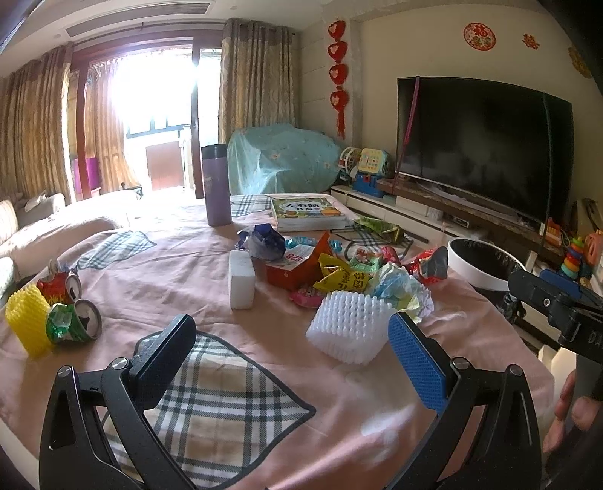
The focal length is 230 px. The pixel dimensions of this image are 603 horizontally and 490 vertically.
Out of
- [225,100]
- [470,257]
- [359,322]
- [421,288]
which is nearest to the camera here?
[359,322]

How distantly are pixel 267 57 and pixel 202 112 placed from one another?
962 mm

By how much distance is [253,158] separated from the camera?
186.7cm

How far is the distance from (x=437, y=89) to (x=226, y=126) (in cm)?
195.0

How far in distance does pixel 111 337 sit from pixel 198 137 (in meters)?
2.453

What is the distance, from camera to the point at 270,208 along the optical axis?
0.639 meters

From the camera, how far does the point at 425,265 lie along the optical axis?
0.285 metres

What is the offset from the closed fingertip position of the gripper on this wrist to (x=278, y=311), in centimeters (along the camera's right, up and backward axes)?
(-1.4, -4.3, -14.6)

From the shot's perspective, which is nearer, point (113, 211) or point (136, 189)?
point (113, 211)

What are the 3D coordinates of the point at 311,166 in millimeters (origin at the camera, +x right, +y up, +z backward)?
(164, 633, -1745)

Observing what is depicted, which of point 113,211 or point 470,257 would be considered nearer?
point 470,257

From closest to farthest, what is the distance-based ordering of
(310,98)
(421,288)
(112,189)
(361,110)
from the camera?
(421,288) → (361,110) → (310,98) → (112,189)

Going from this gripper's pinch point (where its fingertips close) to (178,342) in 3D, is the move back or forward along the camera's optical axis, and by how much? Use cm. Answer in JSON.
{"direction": "back", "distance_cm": 4.6}

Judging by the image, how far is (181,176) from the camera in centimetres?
322.1

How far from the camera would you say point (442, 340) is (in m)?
0.215

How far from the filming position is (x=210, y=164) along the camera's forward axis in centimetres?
47.9

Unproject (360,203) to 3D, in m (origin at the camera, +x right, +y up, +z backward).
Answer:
(0.489, 0.307, -1.565)

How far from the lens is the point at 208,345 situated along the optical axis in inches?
8.67

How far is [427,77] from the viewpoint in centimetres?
98.0

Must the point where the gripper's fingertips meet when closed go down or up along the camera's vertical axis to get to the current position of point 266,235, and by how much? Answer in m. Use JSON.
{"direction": "up", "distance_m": 0.052}

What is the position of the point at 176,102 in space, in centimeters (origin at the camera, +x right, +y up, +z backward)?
(-179.3, 228.9, -281.8)

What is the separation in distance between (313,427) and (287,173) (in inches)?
65.14

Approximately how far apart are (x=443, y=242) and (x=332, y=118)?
5.139 feet

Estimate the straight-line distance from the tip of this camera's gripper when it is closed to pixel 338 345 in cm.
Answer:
8.8

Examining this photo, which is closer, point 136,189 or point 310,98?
point 310,98

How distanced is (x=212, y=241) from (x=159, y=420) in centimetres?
35.6

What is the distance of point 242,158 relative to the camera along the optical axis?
6.537 ft
